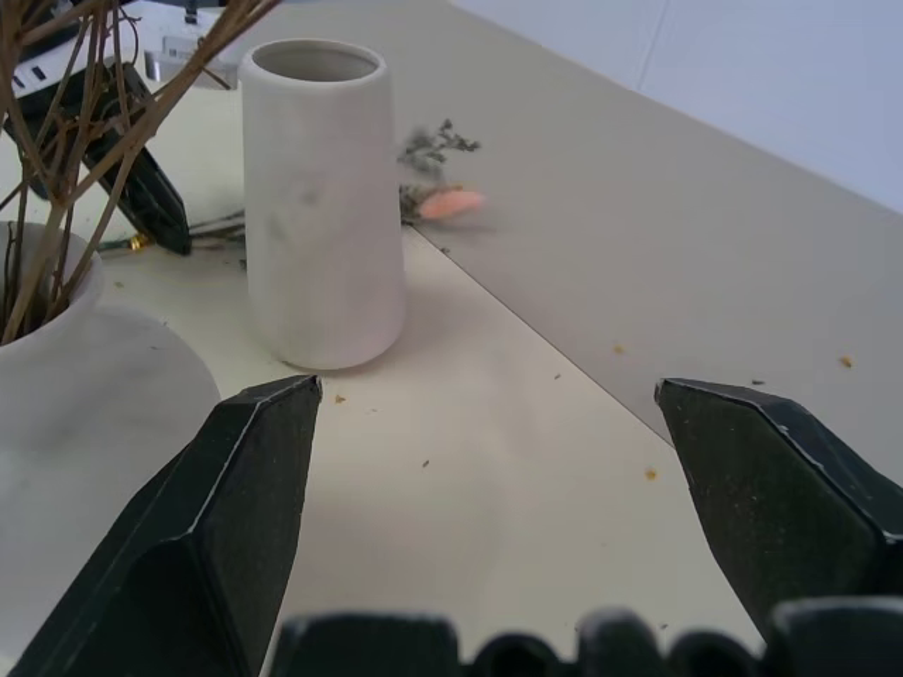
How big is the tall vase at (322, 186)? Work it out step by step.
Physical span ≈ 14.8 cm
Opposite edges: (316, 42), (330, 368)
Span in pixels = sqrt((330 - 316)^2 + (368 - 42)^2) = 326 px
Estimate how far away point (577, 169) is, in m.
0.523
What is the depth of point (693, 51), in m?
0.573
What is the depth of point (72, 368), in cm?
11.7
